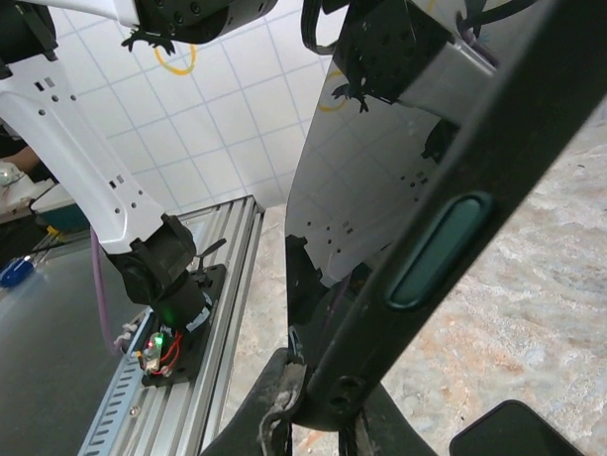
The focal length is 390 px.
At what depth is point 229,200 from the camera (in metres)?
0.785

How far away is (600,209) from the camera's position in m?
0.451

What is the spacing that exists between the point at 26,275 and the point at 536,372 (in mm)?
923

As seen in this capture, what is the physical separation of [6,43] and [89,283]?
0.483 meters

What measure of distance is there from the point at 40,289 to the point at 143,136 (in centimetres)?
35.6

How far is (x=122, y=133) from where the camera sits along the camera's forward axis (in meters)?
0.708

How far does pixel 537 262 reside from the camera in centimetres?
41.9

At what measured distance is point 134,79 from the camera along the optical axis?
655mm

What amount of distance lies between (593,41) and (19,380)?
27.32 inches

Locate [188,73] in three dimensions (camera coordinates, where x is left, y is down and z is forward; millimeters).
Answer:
(192, -258, 647)

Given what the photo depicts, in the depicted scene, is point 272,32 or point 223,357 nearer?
point 223,357

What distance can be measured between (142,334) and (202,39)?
0.435 m

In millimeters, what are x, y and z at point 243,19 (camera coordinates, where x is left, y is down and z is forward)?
(33, -116, 214)

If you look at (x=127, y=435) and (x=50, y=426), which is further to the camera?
(x=50, y=426)

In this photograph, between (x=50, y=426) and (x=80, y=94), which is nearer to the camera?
(x=50, y=426)

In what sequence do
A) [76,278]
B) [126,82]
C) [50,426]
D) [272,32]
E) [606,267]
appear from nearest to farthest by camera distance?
[606,267] < [50,426] < [272,32] < [126,82] < [76,278]

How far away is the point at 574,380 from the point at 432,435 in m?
0.125

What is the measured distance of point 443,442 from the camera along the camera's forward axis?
303 mm

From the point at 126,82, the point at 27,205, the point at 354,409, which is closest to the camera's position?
the point at 354,409

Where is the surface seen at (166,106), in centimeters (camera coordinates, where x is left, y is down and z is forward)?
(23.9, -21.2, 67.9)

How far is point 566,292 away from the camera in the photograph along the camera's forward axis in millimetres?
376

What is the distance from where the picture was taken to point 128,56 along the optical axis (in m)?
0.633

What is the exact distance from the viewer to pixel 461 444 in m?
0.290
